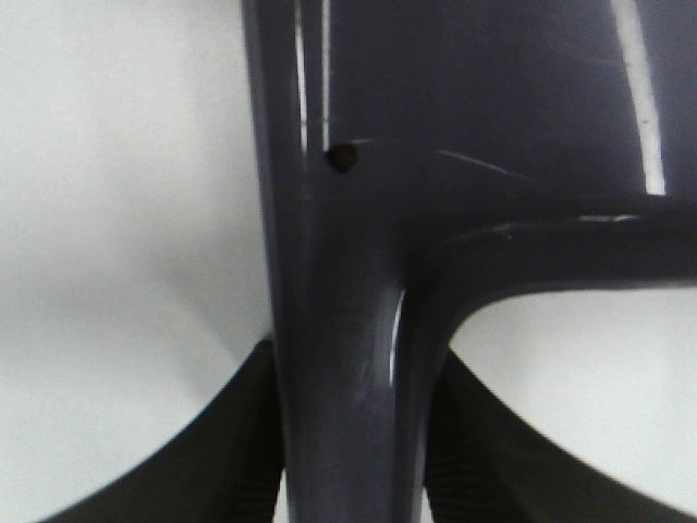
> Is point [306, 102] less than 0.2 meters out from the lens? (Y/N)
Y
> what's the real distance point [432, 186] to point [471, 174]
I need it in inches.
approx. 0.4 inches
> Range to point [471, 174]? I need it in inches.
approx. 4.8 inches
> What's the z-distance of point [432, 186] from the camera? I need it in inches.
approx. 4.8 inches
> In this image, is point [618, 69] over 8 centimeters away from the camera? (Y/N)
Y
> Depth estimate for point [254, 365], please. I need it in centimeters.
approx. 10.3 centimeters
